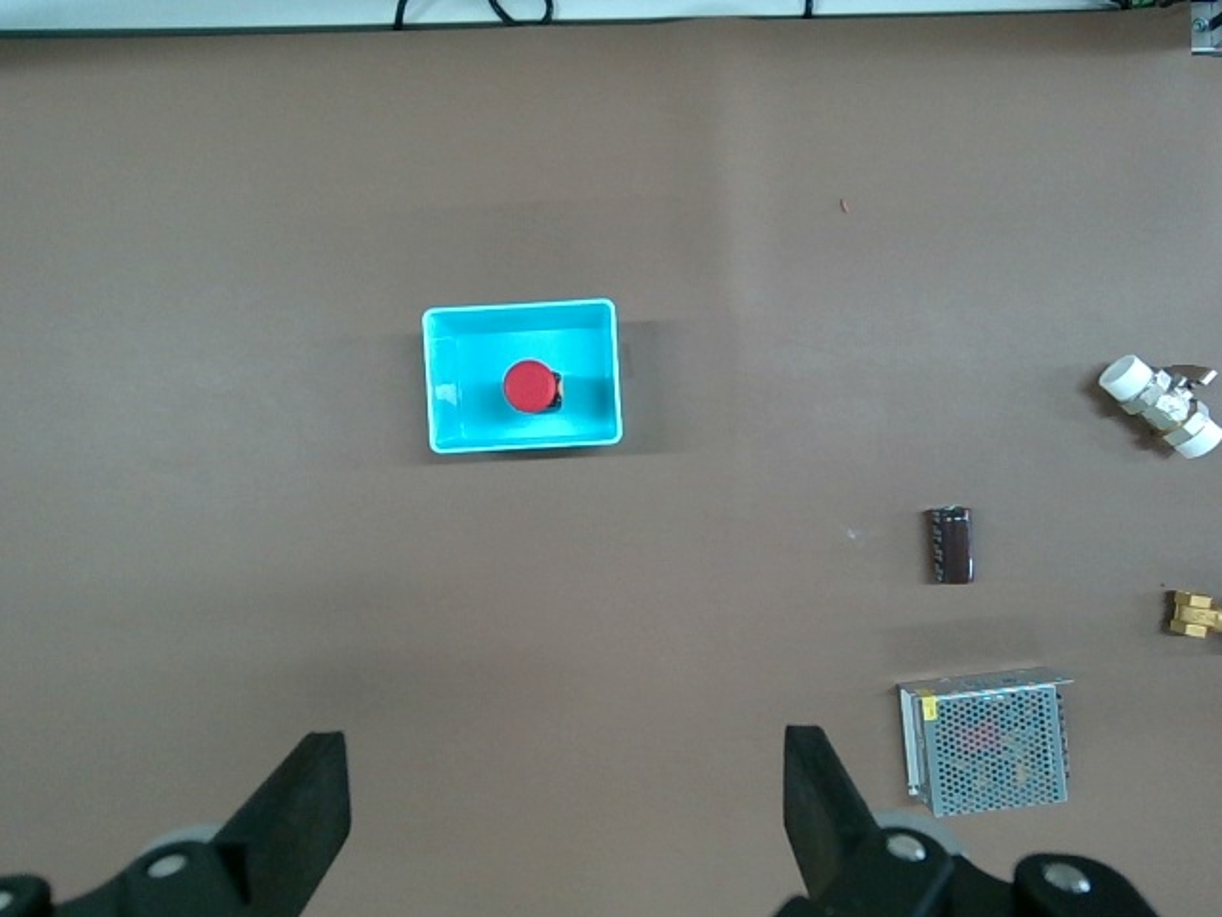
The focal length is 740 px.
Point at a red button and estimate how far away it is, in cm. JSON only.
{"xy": [531, 386], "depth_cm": 54.2}
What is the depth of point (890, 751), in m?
0.629
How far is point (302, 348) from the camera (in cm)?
62.3
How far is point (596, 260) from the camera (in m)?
0.620
